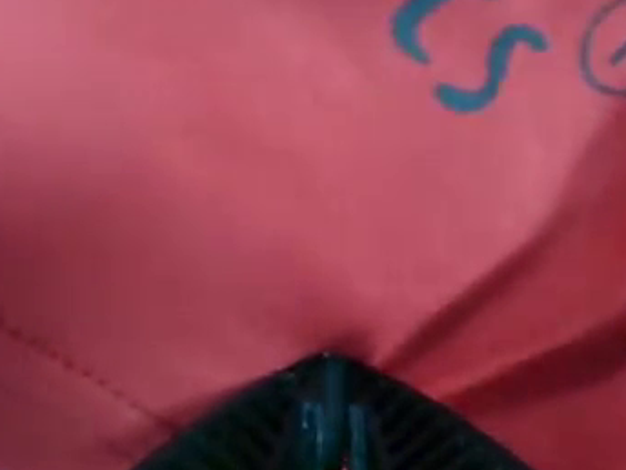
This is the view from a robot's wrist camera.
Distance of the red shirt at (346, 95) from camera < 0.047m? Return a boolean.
False
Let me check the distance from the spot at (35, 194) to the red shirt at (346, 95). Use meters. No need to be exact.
Around 0.04m, point to point.
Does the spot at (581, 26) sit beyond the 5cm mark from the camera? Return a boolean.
True
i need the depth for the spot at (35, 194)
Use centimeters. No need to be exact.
Somewhere near 11cm.
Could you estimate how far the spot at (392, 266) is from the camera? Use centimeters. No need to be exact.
The spot at (392, 266) sits about 13cm away.
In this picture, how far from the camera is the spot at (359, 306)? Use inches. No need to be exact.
It's roughly 5in from the lens.
